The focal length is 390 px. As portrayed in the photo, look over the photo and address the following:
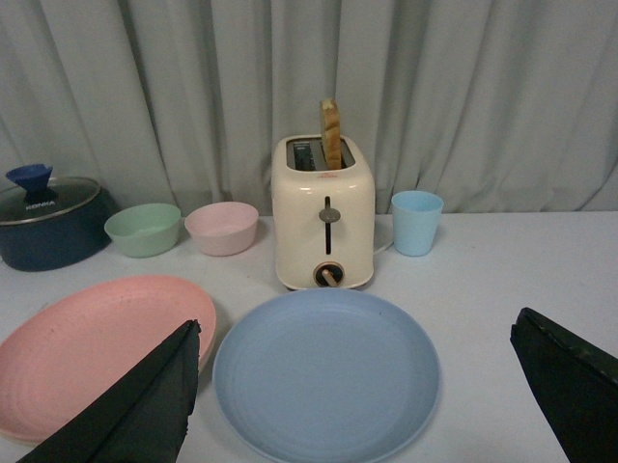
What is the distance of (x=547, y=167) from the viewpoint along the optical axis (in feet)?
2.153

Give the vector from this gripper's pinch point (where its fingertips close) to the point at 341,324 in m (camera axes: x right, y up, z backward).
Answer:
(0.031, -0.085, -0.366)

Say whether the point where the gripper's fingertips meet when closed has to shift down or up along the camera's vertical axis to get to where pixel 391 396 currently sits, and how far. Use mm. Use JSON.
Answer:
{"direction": "down", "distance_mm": 135}

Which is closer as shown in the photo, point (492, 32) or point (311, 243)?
point (311, 243)

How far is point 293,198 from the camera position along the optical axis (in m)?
0.452

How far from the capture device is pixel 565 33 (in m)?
0.541

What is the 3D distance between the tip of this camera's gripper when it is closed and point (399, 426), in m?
0.296

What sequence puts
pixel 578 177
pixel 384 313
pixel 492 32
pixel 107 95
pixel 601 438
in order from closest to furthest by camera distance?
pixel 601 438 → pixel 384 313 → pixel 492 32 → pixel 107 95 → pixel 578 177

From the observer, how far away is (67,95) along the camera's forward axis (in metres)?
0.598

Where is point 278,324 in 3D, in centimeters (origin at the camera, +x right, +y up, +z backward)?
(-3.7, -10.6, -46.1)

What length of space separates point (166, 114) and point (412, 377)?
20.72 inches

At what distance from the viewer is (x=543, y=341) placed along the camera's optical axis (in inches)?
3.32

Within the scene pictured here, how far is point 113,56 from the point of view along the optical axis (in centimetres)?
55.4

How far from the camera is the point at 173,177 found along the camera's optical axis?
2.205 feet

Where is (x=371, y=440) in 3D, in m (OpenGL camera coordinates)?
(0.055, -0.181, -0.338)

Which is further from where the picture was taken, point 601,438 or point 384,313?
point 384,313

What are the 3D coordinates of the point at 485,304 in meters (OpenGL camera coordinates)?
(0.230, -0.089, -0.501)

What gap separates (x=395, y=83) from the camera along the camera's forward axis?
0.593 metres

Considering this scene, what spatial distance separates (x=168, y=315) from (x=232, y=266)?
134mm

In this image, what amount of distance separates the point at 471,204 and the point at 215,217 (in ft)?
1.534

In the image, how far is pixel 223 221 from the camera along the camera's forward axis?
2.205 feet

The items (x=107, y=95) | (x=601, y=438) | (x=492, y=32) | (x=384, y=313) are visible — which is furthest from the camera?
(x=107, y=95)

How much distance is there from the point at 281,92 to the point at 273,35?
0.078 metres

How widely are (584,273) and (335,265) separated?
14.77 inches

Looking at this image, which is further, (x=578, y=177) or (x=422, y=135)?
(x=578, y=177)

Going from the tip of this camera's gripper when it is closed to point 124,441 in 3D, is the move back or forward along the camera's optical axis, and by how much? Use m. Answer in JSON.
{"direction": "back", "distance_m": 0.029}

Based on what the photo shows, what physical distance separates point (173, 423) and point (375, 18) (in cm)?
56.6
